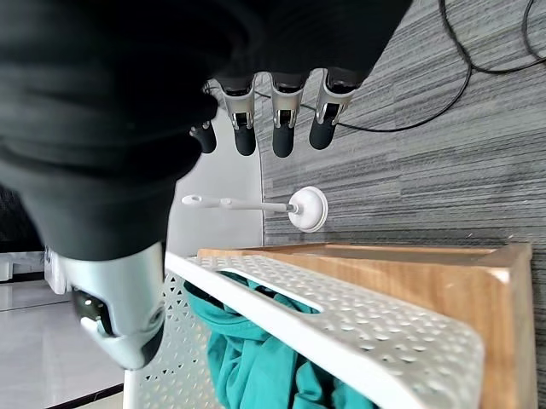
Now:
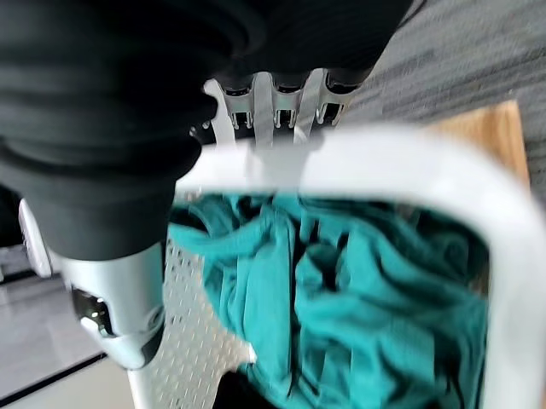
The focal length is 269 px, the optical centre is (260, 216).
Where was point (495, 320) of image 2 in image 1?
out of view
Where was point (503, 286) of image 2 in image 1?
out of view
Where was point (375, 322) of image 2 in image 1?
out of view
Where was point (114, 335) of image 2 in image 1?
on the gripper
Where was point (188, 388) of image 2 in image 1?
out of view
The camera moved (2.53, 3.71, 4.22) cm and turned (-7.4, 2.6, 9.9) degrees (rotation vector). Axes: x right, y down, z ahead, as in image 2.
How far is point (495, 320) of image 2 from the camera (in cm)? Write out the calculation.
In image 1: out of view, so can't triangulate
Depth by eye ≈ 11.9 cm
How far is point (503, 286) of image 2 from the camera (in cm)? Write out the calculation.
In image 1: out of view, so can't triangulate
Depth by eye ≈ 11.3 cm
